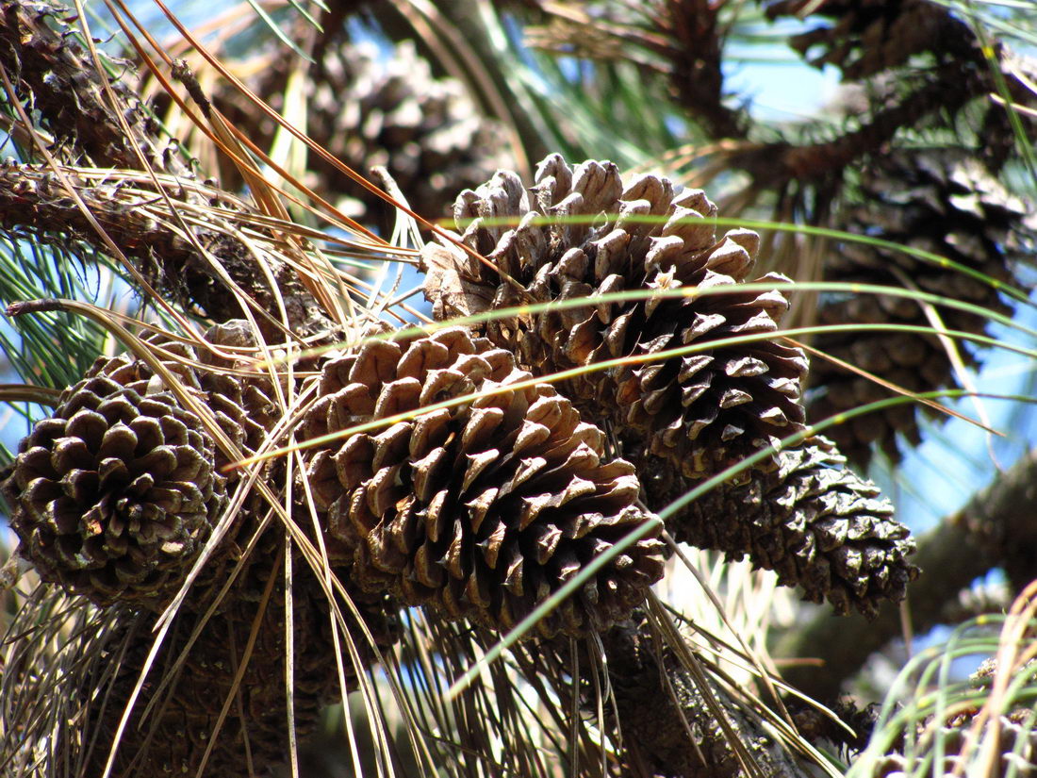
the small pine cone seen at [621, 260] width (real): 5 cm
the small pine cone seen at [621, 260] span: 9 cm
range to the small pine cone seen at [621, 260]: 32 cm
